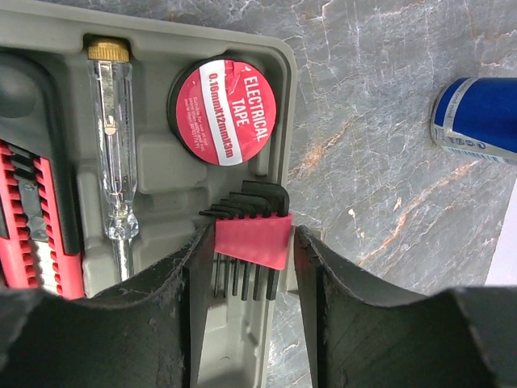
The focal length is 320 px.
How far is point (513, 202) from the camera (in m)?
0.339
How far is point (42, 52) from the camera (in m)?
0.097
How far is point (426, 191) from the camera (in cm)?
25.1
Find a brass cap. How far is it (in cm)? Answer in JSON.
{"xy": [105, 48], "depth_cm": 10.1}
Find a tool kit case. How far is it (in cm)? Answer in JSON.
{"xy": [44, 34], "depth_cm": 9.1}
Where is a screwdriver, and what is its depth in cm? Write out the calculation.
Location: (110, 69)
Edges: (100, 160), (135, 158)
Apparent span = sqrt((135 - 100)**2 + (160 - 158)**2) = 35 px
True span ~ 1.2 cm
Distance = focal length * true span / apparent span = 320 * 1.2 / 35 = 11.0 cm
